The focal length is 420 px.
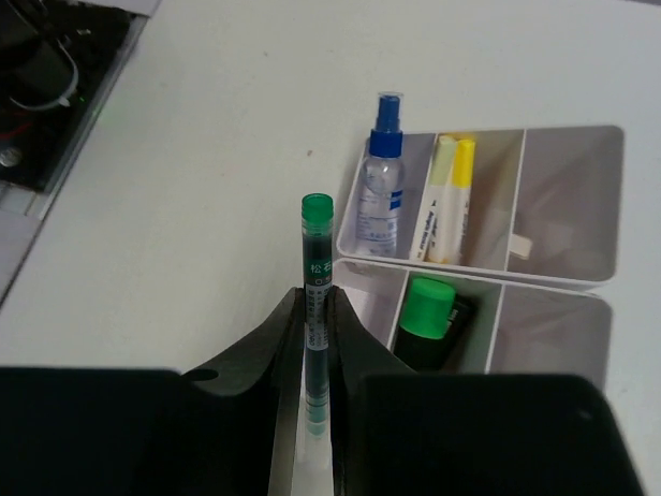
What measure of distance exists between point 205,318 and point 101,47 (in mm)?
294

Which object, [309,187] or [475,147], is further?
[309,187]

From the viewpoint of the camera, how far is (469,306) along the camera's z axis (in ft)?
0.839

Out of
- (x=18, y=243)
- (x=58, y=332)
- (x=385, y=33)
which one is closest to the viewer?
(x=58, y=332)

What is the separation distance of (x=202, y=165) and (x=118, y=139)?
8.8 centimetres

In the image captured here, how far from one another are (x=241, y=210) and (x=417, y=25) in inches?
10.17

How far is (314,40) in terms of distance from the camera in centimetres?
41.9

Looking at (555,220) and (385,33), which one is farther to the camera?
(385,33)

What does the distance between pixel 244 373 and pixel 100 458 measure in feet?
0.155

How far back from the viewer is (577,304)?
8.42 inches

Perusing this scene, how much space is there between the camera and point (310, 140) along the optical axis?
38.5cm

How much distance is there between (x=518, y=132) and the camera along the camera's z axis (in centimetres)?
25.7

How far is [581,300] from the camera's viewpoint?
209 mm

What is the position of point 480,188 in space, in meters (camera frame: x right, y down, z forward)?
(0.106, -0.042, 0.297)

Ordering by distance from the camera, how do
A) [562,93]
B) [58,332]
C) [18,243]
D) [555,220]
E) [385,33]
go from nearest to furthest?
[555,220] < [58,332] < [18,243] < [562,93] < [385,33]

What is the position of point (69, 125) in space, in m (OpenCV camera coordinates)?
(-0.242, -0.114, 0.390)

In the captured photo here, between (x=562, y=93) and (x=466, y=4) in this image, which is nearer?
(x=562, y=93)

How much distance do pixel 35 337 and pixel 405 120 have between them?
366mm

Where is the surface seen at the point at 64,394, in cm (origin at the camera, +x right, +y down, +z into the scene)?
(-2.1, 1.2, 3.3)

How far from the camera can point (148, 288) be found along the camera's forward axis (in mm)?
350

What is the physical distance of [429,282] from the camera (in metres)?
0.248

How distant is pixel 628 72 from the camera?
394mm

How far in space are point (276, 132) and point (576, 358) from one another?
29.9cm
